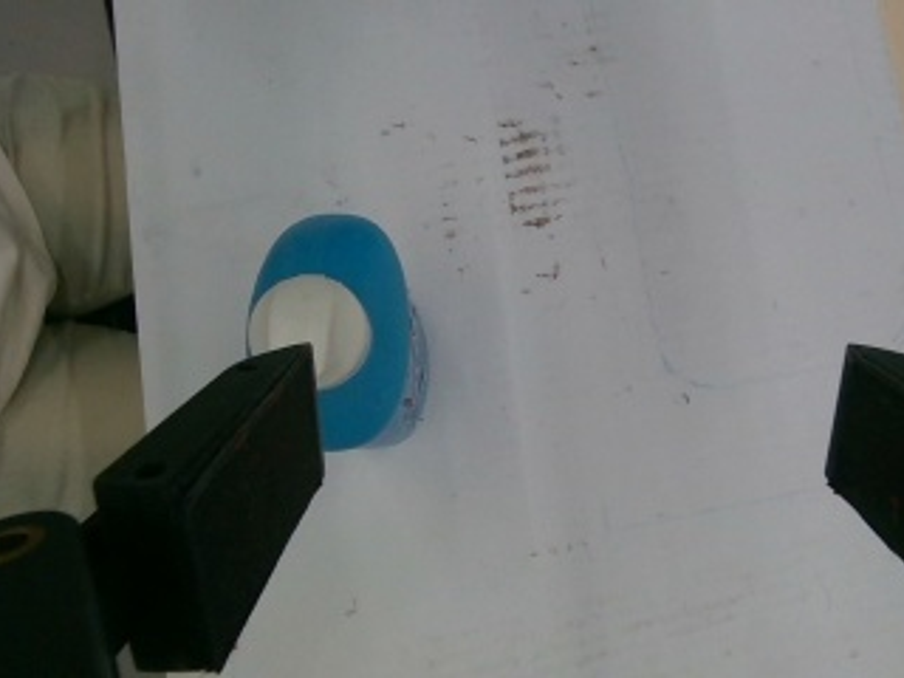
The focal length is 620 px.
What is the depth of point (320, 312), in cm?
16.8
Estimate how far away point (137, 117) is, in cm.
37.0
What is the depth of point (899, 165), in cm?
41.9
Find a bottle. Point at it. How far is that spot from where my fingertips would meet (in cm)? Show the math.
Where the fingertips would meet: at (565, 373), depth ≈ 11.2 cm
Bottle: at (331, 331), depth ≈ 16.8 cm
Ahead = object depth − fingertip depth = 16.8 − 11.2 = 5.6 cm
Right of the fingertips ≈ -5.9 cm
Down from the fingertips ≈ -0.8 cm
Total distance = √(ahead² + right² + down²) = √(5.6² + (-5.9)² + (-0.8)²) = 8.2 cm
